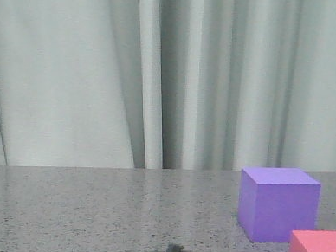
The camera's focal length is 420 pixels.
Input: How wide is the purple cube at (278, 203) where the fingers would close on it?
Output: 8.2 centimeters
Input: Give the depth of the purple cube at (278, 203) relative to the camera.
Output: 40.1 centimeters
